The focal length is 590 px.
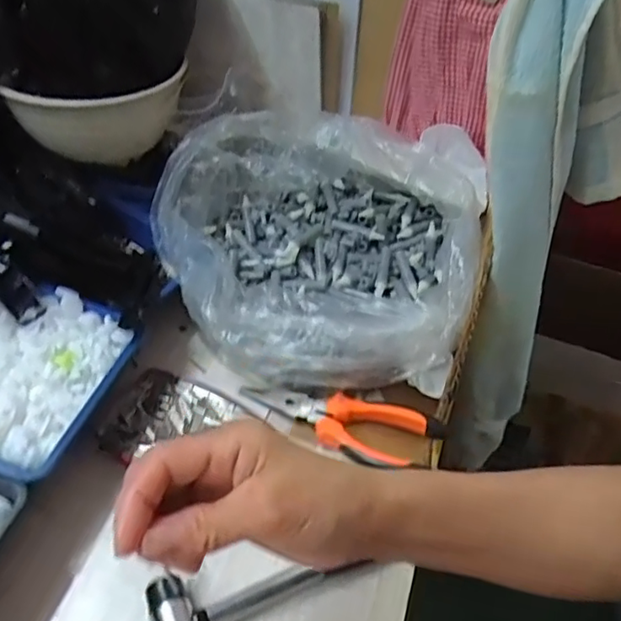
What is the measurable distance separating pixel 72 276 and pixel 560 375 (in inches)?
29.34

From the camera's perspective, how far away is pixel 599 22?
371mm

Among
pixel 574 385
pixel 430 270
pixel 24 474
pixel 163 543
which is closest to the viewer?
pixel 163 543

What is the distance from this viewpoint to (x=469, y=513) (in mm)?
288

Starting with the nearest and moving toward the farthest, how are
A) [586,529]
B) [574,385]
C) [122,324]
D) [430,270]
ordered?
[586,529] < [122,324] < [430,270] < [574,385]

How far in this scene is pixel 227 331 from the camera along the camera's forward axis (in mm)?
435

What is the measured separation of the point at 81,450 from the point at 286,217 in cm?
26.1

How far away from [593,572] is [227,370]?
0.961ft

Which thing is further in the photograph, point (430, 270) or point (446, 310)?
point (430, 270)

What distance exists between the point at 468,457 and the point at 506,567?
0.299 meters

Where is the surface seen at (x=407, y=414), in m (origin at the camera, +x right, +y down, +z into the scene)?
(0.072, 0.077, 0.432)

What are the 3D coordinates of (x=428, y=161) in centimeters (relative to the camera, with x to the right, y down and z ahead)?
(9.9, -12.4, 49.3)

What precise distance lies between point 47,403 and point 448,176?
35.6cm

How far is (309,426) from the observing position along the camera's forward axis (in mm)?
446

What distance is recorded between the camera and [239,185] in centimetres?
55.4

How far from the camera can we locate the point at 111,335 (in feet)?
1.440

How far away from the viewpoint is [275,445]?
0.858 ft

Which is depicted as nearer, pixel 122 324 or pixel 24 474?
pixel 24 474

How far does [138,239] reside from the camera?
562mm

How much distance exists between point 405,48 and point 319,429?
349 mm

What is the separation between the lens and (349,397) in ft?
1.469

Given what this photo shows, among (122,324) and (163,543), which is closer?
(163,543)

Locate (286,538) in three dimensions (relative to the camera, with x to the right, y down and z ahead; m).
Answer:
(-0.010, 0.096, 0.245)
